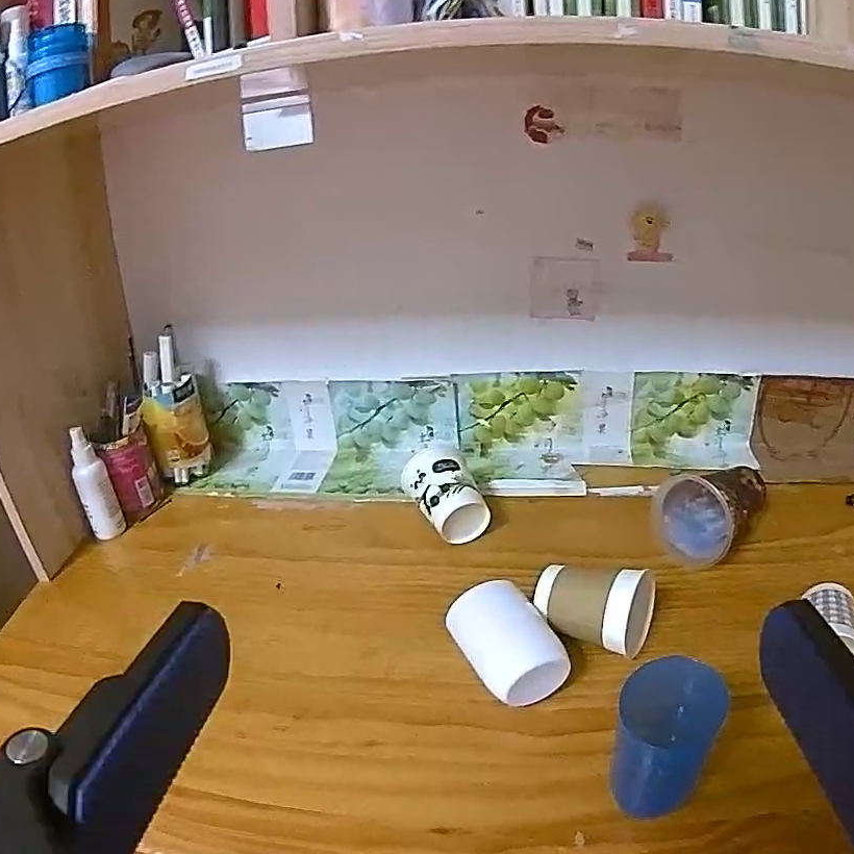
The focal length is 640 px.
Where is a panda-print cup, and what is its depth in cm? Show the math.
Location: (446, 495)
Endpoints: (414, 454), (480, 535)
Size in pixels = √((480 - 414)² + (535 - 454)²) = 104 px
Physical size ≈ 10.5 cm
Depth = focal length × physical size / size in pixels = 640 × 10.5 / 104 = 64.6 cm
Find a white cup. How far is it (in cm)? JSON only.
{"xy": [507, 644], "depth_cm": 43.6}
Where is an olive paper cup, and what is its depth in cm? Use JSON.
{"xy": [595, 607], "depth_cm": 46.1}
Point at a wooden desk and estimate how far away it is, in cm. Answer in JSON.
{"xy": [299, 729], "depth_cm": 42.2}
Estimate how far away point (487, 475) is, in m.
0.729
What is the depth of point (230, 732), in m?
0.414
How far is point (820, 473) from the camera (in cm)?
69.3
